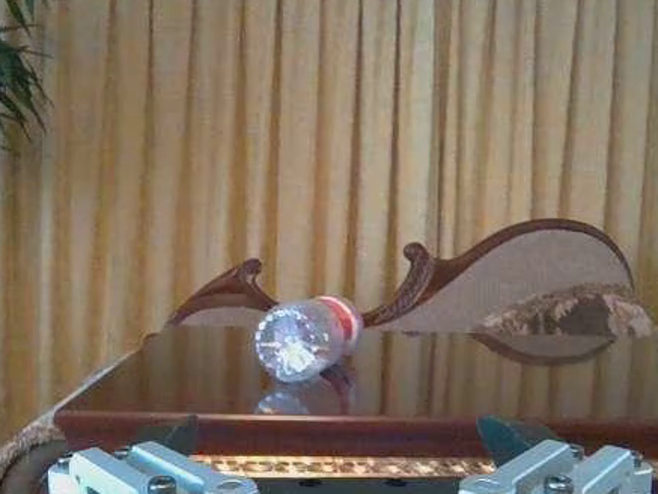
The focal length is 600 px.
Input: How much distance separates the camera from the bottle at pixel <304, 338> in m? Reply in plain English.
Output: Approximately 0.47 m.
Input: i need the depth for point <57, 204>
Answer in m. Reply in plain English.
Output: 2.39 m, roughly.
Input: Not the pixel distance, the real one: how far is point <389, 237> from the bottle at pixel <304, 338> in m? Reply in plain English.
Output: roughly 2.09 m
Input: Estimate, in the real 3D scene, the distance from point <73, 175> to point <57, 204>. Answer in m. Reply in plain English.
Output: ~0.13 m
Input: Is point <563, 354> nearer the camera than point <21, 314> is? (yes/no)
Output: Yes.
Input: Looking at this photo, is point <73, 175> or point <154, 374> farther from where the picture was taken? Reply in plain English.
Output: It's point <73, 175>.
Input: What is the distance between the camera and point <294, 217> in m? Reply in plain English.
Output: Depth: 2.51 m.
Input: Need depth of point <389, 237> from the camera. Answer in m. Reply in plain English.
Output: 2.54 m from the camera.
